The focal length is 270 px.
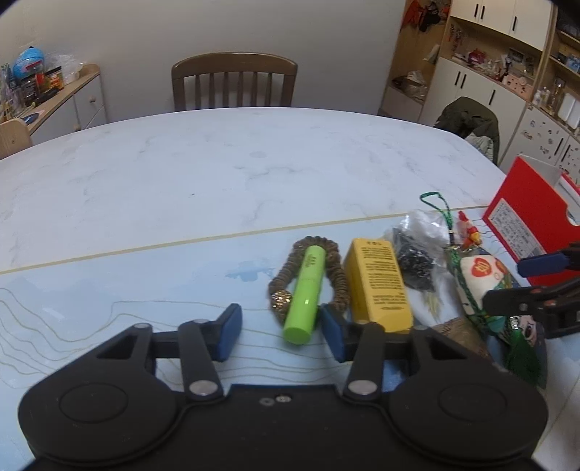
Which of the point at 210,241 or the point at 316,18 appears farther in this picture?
the point at 316,18

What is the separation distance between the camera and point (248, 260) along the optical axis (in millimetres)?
209

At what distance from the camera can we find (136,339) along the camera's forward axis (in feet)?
0.273

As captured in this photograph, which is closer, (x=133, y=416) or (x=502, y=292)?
(x=133, y=416)

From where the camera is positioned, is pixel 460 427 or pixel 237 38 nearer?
pixel 460 427

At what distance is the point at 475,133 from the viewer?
104.1 centimetres

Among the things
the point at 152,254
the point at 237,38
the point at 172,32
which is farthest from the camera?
the point at 237,38

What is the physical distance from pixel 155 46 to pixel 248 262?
3.279ft

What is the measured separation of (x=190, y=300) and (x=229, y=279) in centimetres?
3.3

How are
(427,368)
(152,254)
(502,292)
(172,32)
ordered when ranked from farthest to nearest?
(172,32), (152,254), (502,292), (427,368)

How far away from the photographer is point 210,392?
57 millimetres

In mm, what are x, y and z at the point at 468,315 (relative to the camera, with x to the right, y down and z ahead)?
(150, 56, 180)

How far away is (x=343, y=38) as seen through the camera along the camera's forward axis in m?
0.884

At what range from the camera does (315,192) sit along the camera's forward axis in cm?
27.9

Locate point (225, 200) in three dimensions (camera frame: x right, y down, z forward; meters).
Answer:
(-0.057, -0.045, 0.253)

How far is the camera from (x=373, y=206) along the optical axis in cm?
27.6

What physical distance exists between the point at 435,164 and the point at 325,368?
385 mm

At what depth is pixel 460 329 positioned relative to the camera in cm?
17.0

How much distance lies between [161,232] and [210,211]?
0.050 metres

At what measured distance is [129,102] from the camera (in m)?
0.824

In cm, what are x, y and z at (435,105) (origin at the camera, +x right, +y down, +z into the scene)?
(139.5, -130.9, 197.0)

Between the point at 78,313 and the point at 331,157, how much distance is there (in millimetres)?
327

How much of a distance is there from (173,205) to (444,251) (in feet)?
0.864
